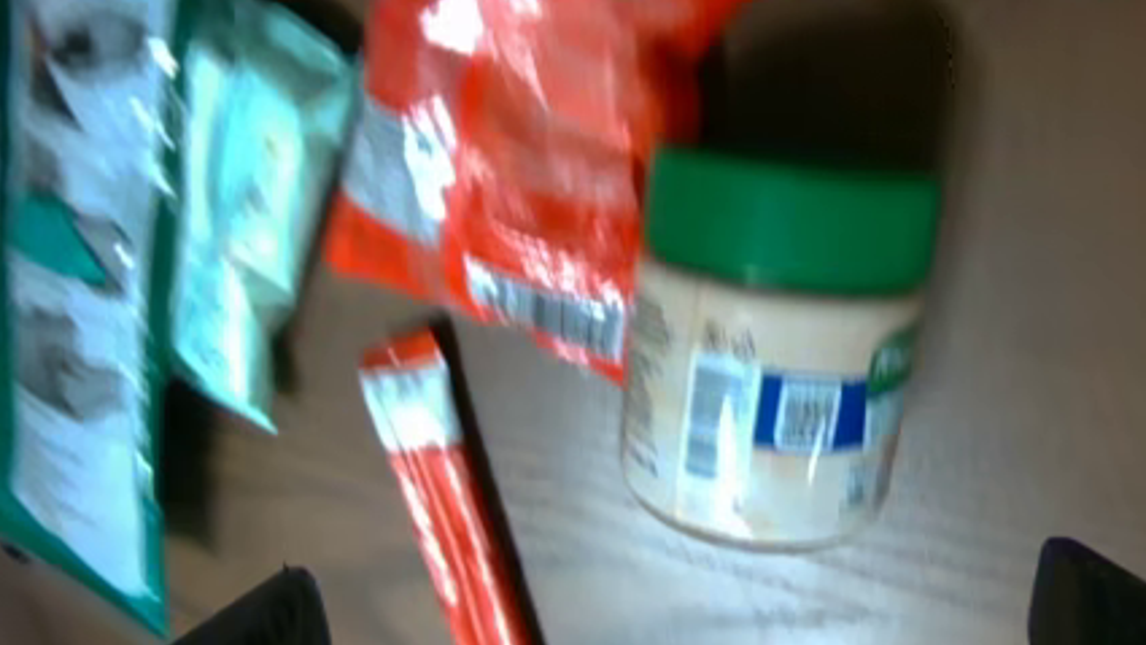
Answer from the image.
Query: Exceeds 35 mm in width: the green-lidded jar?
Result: yep
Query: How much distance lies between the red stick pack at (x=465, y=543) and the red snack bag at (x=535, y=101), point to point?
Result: 147 mm
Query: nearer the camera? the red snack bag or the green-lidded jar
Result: the green-lidded jar
